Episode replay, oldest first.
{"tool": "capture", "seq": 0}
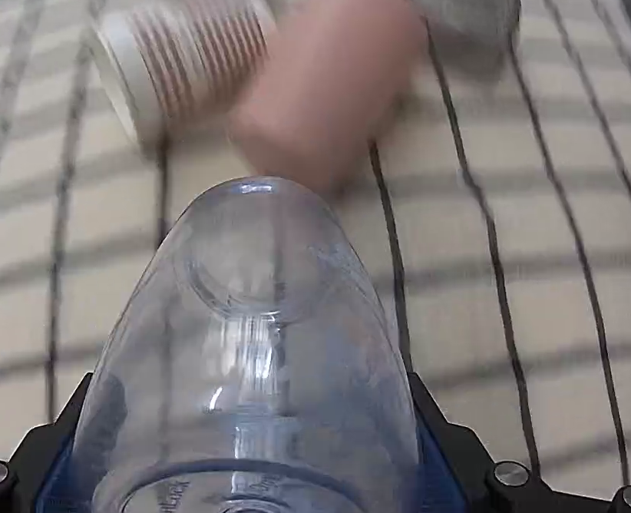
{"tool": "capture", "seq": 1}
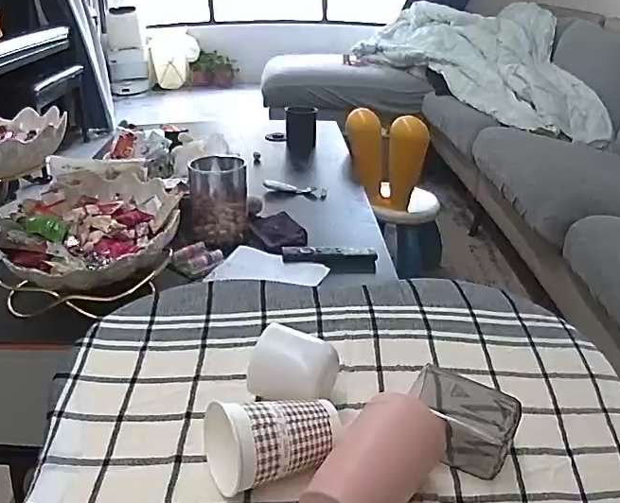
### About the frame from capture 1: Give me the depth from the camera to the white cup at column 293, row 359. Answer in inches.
Looks like 19.2 inches.

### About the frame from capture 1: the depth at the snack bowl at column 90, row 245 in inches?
Its depth is about 31.2 inches.

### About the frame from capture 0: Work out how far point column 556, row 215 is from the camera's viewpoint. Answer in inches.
Roughly 9.9 inches from the viewpoint.

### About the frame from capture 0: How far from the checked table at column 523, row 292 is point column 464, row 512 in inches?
The distance is about 7.4 inches.

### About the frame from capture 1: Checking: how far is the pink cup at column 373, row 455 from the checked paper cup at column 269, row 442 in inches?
I get 3.0 inches.

